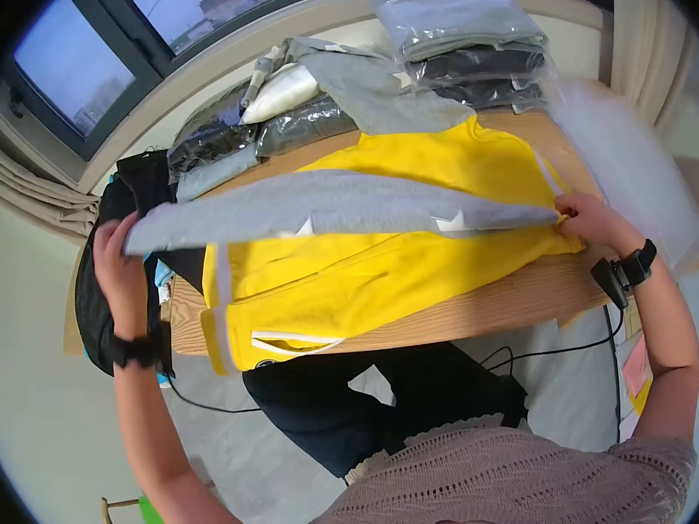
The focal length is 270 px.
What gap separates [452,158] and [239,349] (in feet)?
1.413

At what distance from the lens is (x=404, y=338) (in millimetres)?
322

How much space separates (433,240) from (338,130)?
286 millimetres

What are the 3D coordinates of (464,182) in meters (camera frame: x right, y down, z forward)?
(0.172, -0.122, 0.368)

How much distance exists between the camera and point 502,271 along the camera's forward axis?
0.298 metres

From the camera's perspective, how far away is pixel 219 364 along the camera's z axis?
0.360 m

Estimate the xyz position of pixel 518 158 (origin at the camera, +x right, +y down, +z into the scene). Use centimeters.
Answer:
(26.0, -16.5, 33.5)

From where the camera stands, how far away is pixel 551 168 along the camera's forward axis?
31.5cm

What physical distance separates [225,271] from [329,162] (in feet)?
0.831

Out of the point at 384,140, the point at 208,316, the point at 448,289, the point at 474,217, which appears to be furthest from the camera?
the point at 384,140

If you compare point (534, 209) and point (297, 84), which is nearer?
point (534, 209)

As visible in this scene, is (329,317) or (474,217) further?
(329,317)

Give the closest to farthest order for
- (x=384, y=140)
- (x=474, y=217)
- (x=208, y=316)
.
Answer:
(x=474, y=217) → (x=208, y=316) → (x=384, y=140)

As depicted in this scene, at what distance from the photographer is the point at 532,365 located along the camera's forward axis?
0.804 metres

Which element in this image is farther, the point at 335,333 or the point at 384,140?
the point at 384,140

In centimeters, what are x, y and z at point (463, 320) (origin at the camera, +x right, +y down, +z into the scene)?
(14.0, 7.1, 30.4)

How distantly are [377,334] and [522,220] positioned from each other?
0.225 meters

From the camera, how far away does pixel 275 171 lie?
20.69 inches

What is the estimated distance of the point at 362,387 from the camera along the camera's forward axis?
3.161 feet

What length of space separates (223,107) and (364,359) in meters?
0.612

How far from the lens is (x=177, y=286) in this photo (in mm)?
482

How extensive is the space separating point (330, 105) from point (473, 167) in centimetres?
27.0

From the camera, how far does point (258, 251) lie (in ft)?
1.385
